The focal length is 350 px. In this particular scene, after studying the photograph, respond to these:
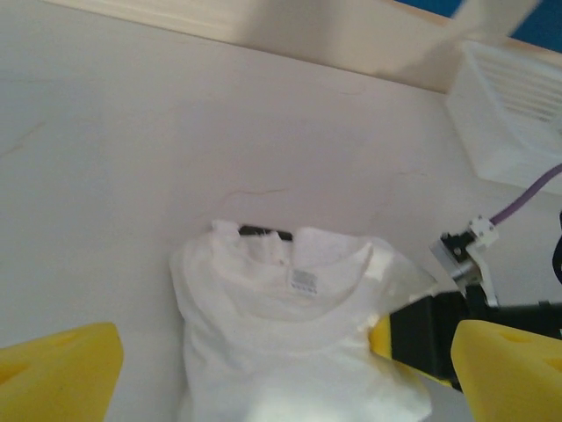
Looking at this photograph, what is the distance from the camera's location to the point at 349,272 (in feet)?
1.025

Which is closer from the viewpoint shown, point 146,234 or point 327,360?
point 327,360

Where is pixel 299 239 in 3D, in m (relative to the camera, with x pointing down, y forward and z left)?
(0.028, 0.332, -0.018)

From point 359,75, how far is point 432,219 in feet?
0.982

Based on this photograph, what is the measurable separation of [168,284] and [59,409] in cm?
24.4

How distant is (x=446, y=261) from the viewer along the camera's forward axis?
0.296 m

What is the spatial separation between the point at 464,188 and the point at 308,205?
0.893 feet

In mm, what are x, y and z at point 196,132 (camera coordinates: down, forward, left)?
(-95, 418, 103)

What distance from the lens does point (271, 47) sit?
1.824ft

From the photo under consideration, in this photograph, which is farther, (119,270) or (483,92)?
(483,92)

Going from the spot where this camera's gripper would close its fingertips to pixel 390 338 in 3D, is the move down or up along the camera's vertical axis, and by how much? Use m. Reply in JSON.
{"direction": "down", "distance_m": 0.066}

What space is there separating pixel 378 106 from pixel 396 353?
427 mm

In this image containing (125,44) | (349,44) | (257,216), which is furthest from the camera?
(349,44)

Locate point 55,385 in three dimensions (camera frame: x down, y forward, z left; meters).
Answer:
(0.036, 0.070, 0.046)

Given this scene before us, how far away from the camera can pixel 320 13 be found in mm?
521

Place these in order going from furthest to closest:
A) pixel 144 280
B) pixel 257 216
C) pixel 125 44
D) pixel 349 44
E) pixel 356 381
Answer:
pixel 349 44
pixel 125 44
pixel 257 216
pixel 144 280
pixel 356 381

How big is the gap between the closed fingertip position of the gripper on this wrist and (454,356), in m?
0.047

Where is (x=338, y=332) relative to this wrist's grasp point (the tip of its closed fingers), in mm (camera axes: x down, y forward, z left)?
(65, 188, -45)

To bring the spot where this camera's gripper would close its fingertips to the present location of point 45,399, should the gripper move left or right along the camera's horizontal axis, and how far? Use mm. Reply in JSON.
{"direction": "left", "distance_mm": 48}

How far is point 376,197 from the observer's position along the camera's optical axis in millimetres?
452

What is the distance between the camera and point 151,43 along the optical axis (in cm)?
48.3

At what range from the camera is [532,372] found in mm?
66

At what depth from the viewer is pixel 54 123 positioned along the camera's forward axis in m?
0.363

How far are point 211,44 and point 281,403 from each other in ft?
1.617

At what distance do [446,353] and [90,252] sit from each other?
297mm

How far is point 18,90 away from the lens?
1.219 feet

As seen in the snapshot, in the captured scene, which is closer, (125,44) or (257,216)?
(257,216)
